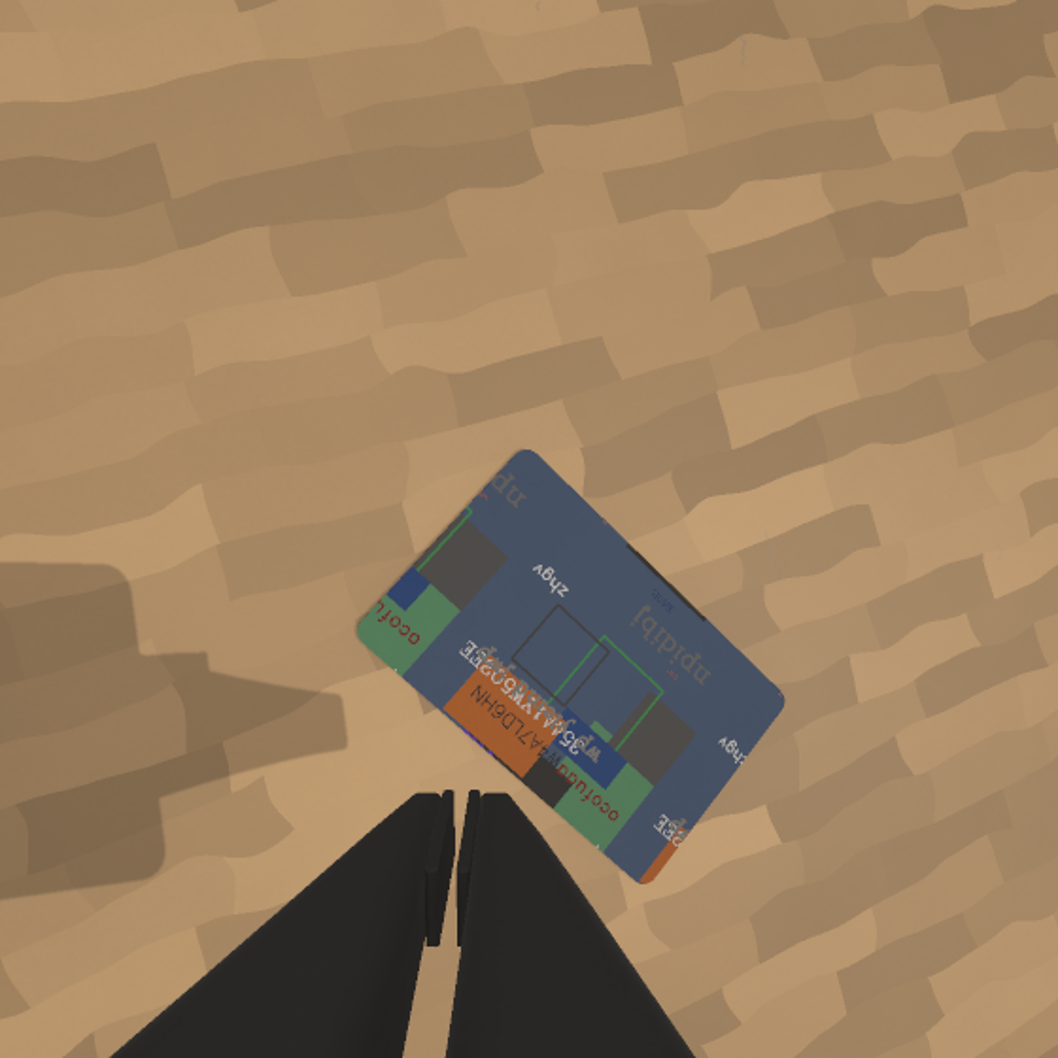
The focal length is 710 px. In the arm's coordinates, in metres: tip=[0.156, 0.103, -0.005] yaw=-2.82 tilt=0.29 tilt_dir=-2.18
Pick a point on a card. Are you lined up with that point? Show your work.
Card: pixel (575, 665)
Going straight down, the gripper lands at: (435, 753)
Error right in the image ≈ 0.031 m
Error up in the image ≈ 0.016 m
Image right, in the arm's axes = (cos(yaw), sin(yaw)) = (cos(-2.82), sin(-2.82)) = (-0.949, -0.316)
Image up, in the arm's axes = (-sin(yaw), cos(yaw)) = (0.316, -0.949)
Move = error right · image right + error up · image up = 0.031 · (-0.949, -0.316) + 0.016 · (0.316, -0.949) = (-0.024, -0.025) m
New position = tip + move = (0.156, 0.103) + (-0.024, -0.025) = (0.132, 0.078) m
Length of the move = √((-0.024)² + (-0.025)²) = 0.035 m
Lined up (within 0.02 m)? 0.035 ≥ 0.02, so no
